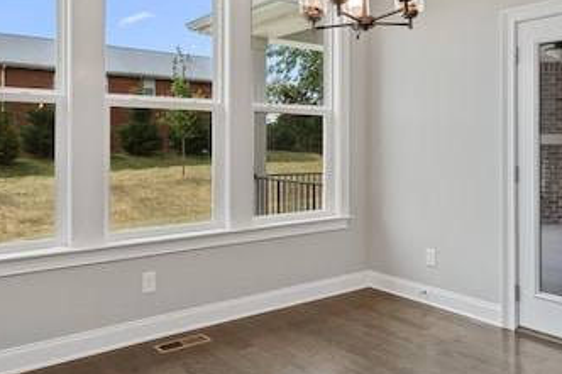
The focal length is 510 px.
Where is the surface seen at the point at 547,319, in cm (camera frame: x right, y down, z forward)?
(174, 85, 352)

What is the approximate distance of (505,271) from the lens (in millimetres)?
3668

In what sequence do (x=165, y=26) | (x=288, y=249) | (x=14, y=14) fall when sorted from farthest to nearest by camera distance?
(x=288, y=249) → (x=165, y=26) → (x=14, y=14)

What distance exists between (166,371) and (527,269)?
2429 millimetres

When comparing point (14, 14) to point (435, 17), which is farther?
point (435, 17)

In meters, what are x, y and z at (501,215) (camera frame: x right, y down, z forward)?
(1.53, 0.18, 3.64)

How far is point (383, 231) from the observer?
4510 mm

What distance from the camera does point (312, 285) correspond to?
14.0 ft

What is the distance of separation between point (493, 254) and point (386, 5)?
2220 millimetres

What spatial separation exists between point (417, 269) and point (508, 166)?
116 centimetres

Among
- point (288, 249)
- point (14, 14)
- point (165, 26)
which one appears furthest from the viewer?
point (288, 249)

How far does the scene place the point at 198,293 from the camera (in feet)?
11.9

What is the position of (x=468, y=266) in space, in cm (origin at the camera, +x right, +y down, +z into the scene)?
(137, 57, 390)

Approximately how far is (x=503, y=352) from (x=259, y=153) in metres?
2.11

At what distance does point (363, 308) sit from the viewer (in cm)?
407

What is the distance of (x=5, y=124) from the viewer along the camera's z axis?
9.42 feet

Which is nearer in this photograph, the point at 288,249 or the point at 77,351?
the point at 77,351

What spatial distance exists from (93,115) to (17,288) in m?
1.07

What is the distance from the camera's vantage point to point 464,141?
3816 millimetres

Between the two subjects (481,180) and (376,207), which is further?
(376,207)

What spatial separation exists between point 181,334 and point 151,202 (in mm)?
897

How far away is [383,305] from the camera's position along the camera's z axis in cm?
415

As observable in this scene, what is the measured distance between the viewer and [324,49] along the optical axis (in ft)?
14.4
